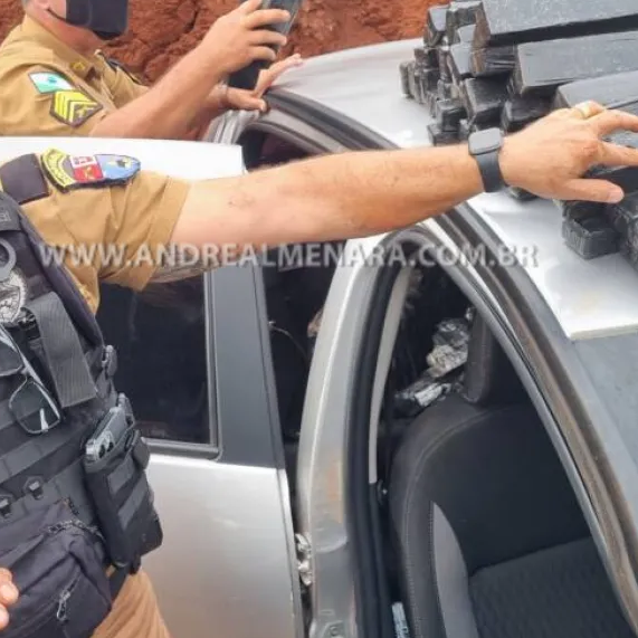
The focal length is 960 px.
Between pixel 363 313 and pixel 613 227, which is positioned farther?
pixel 363 313

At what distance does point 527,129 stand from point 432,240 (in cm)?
33

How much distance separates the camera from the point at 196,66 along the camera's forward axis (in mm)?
2627

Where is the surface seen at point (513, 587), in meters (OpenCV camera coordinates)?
(0.35, 0.49, 1.80)

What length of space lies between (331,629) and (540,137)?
0.98 metres

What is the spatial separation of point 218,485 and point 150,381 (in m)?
0.32

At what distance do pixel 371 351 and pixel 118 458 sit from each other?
607 mm

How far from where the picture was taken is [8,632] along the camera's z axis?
139 cm

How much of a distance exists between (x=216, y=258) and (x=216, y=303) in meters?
0.27

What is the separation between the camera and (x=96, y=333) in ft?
4.81

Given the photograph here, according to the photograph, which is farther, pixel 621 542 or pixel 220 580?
pixel 220 580

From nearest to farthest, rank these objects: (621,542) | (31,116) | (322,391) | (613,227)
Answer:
1. (621,542)
2. (613,227)
3. (322,391)
4. (31,116)

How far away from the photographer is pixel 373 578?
72.9 inches

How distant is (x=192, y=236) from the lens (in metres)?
1.63

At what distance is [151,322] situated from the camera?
6.61ft

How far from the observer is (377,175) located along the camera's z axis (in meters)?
1.52

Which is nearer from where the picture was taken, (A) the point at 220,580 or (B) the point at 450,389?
(A) the point at 220,580

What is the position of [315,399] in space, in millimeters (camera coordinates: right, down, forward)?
(-7, 159, 1929)

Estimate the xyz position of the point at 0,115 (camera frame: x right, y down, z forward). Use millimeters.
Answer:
(-909, -580, 2703)

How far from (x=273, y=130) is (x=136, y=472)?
1205mm

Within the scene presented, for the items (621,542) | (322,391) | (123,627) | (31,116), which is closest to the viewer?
(621,542)

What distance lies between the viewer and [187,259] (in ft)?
5.50

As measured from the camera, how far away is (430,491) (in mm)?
1794
